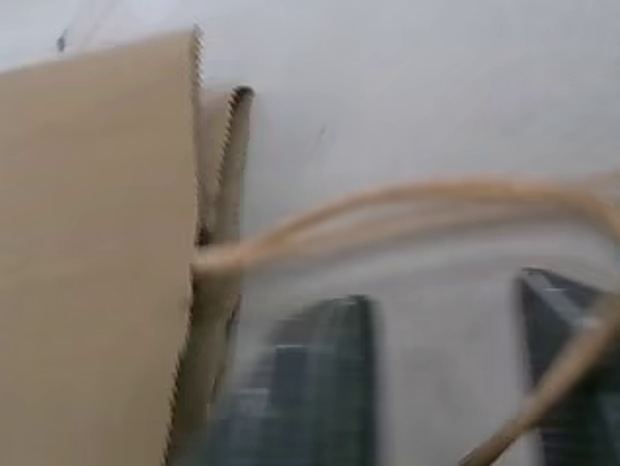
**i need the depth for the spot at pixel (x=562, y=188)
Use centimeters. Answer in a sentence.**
It's roughly 11.5 centimetres from the lens.

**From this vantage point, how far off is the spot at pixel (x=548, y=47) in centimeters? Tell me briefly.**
Roughly 13.9 centimetres from the viewpoint.

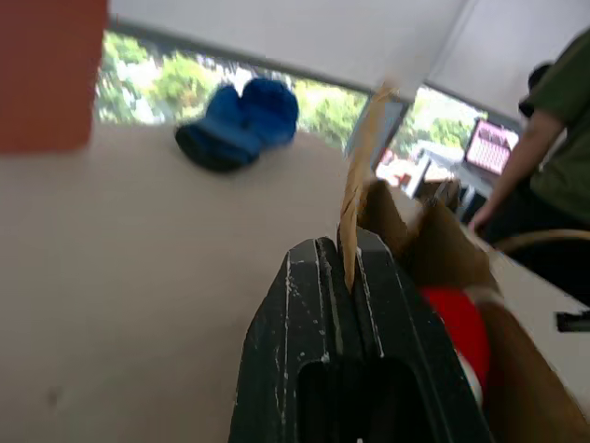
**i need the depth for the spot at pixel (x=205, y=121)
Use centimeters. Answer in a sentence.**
It's roughly 52.9 centimetres from the lens.

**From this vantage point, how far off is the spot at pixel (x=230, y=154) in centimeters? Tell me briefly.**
Roughly 50.3 centimetres from the viewpoint.

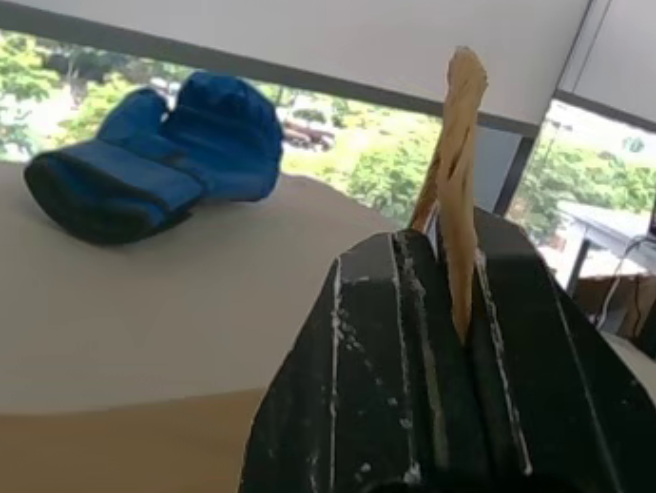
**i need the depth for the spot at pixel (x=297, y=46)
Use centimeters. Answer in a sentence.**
It's roughly 96.7 centimetres from the lens.

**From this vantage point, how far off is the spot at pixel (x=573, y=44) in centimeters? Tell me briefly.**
Roughly 142.8 centimetres from the viewpoint.

